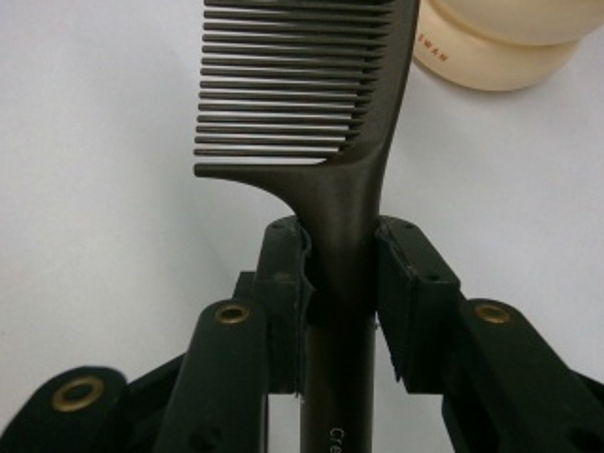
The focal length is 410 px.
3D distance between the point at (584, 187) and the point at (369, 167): 16.8 cm.
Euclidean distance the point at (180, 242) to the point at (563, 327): 17.2 cm.
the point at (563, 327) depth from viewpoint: 18.0 cm.
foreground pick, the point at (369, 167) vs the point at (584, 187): The point at (369, 167).
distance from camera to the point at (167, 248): 17.4 cm.
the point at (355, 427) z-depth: 9.5 cm.
